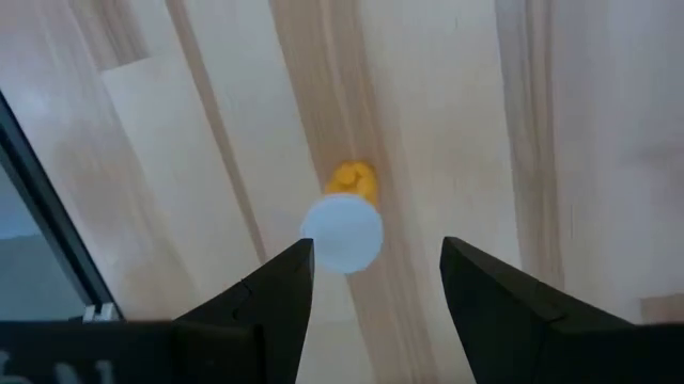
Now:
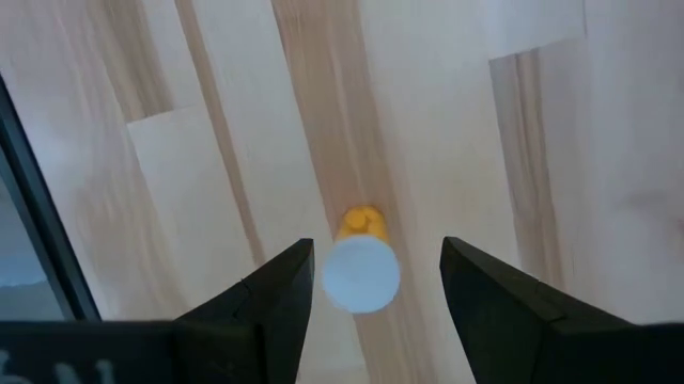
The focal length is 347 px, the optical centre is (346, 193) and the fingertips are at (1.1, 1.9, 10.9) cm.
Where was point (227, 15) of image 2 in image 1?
out of view
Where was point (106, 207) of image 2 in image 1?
[89, 158]
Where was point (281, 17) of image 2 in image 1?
out of view
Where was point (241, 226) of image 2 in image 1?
[227, 180]
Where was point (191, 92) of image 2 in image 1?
[165, 36]
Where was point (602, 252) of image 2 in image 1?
[603, 210]
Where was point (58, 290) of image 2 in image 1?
[61, 258]
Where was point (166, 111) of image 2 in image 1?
[140, 58]
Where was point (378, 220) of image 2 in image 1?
[369, 174]
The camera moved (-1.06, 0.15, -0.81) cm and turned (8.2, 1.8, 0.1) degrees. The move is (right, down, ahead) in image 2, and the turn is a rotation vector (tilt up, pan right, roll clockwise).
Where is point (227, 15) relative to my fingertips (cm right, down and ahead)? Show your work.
In image 1: out of view, so can't triangulate
Depth by eye ≈ 15.9 cm
Right of the camera ≈ -5.6 cm
Down from the camera ≈ -8.3 cm
Offset = (right, down, depth) - fingertips = (-5.6, -8.3, 15.9) - (1.1, 1.9, 10.9) = (-6.7, -10.2, 5.0) cm
Between the fingers? no
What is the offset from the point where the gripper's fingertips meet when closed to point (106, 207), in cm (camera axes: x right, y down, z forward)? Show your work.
In image 1: (89, 158)
Lens distortion: small
With the camera's turn undone = (89, 158) rotated by (-8.2, -1.8, -0.1) degrees = (73, 208)
Parallax in x = 73 - 106 = -33 px
Pixels from centre = 73 - 346 = -273 px
Depth = (focal length · move right - pixels from centre · move ahead) / parallax = (347 · (-1.06) - (-273) · (-0.81)) / (-33) = (-367.82 - 221.13) / (-33) = -588.95 / (-33) = 17.8 cm
Right of the camera ≈ -12.5 cm
Down from the camera ≈ 0.7 cm
Offset = (right, down, depth) - fingertips = (-12.5, 0.7, 17.8) - (1.1, 1.9, 10.9) = (-13.6, -1.2, 6.9) cm
Between the fingers? no
